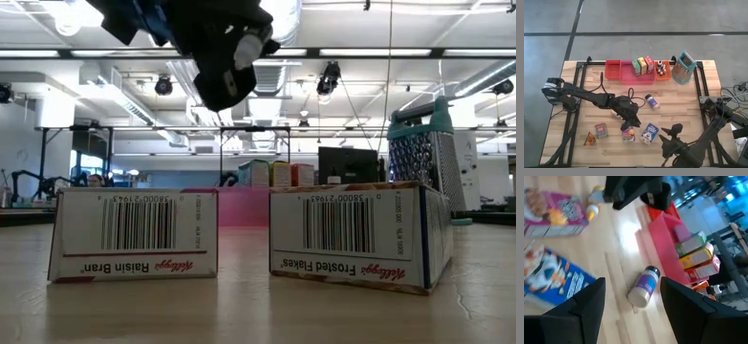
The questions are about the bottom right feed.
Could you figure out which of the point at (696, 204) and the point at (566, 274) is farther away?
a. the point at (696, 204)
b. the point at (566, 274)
a
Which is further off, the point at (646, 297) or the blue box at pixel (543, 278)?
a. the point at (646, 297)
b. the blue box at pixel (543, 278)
a
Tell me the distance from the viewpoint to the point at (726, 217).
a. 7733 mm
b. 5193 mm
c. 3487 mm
c
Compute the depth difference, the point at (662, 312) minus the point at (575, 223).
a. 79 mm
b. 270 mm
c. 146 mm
c
